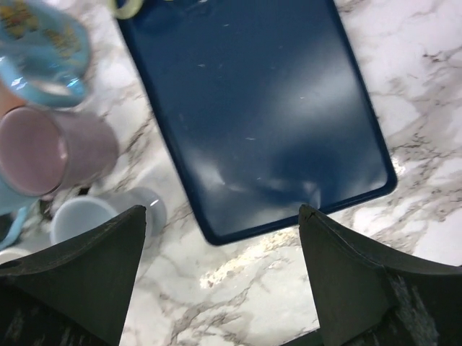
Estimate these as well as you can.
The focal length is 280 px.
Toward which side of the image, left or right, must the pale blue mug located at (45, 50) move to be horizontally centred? right
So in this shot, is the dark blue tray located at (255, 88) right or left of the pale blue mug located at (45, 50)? right
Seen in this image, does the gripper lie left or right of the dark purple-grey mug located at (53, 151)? right
